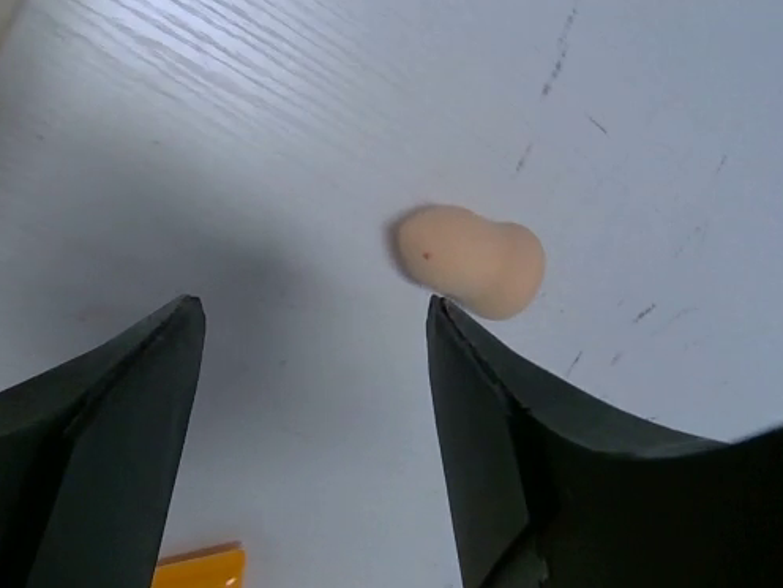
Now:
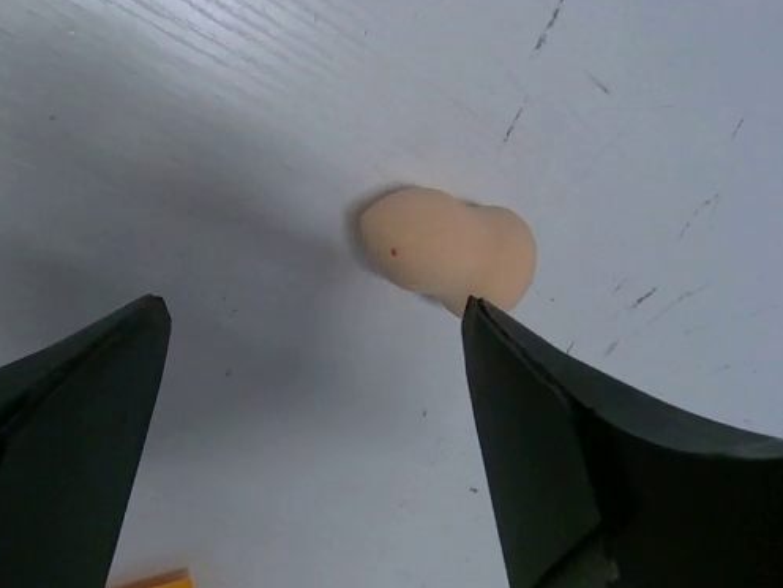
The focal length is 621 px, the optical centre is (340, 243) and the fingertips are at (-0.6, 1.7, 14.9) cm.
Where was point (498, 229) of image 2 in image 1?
[512, 242]
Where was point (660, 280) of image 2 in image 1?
[658, 298]
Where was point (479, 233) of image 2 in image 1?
[496, 244]
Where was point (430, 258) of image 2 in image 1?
[455, 264]
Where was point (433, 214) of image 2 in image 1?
[458, 227]
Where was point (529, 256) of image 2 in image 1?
[539, 267]
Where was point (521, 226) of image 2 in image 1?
[533, 241]
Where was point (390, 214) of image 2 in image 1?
[422, 227]
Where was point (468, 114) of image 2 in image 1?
[485, 147]
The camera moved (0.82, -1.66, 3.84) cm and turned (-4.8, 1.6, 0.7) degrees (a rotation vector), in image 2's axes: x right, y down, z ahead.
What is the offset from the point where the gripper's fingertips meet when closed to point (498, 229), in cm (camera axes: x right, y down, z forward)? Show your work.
Same point in image 1: (512, 242)
Lens distortion: small
Without the rotation = (512, 242) rotated by (4.8, -1.6, -0.7) degrees = (494, 188)
Disparity in y = 188 - 229 = -41 px
Pixels from centre = 188 - 243 = -55 px
Depth = (focal length * move down - pixels from centre * move ahead) / disparity = (621 * (-1.66) - (-55) * 3.84) / (-41) = (-1030.86 - (-211.2)) / (-41) = -819.66 / (-41) = 20.0 cm
Right of the camera = (x - centre x) * depth / focal length = (498 - 340) * 20.0 / 621 = 5.1 cm
Down from the camera = (y - centre y) * depth / focal length = (229 - 243) * 20.0 / 621 = -0.5 cm
From the fingertips = (right, down, depth) - fingertips = (5.1, -0.5, 20.0) - (-0.6, 1.7, 14.9) = (5.7, -2.2, 5.1) cm
Between the fingers? no
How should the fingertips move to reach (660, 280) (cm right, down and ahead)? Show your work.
Same point in image 1: (658, 298)
Lens distortion: small
Without the rotation = (658, 298) rotated by (4.8, -1.6, -0.7) degrees = (636, 242)
Disparity in y = 242 - 280 = -38 px
Pixels from centre = 242 - 243 = -1 px
Depth = (focal length * move down - pixels from centre * move ahead) / disparity = (621 * (-1.66) - (-1) * 3.84) / (-38) = (-1030.86 - (-3.84)) / (-38) = -1027.02 / (-38) = 27.0 cm
Right of the camera = (x - centre x) * depth / focal length = (660 - 340) * 27.0 / 621 = 13.9 cm
Down from the camera = (y - centre y) * depth / focal length = (280 - 243) * 27.0 / 621 = 1.6 cm
From the fingertips = (right, down, depth) - fingertips = (13.9, 1.6, 27.0) - (-0.6, 1.7, 14.9) = (14.5, -0.1, 12.1) cm
Between the fingers? no
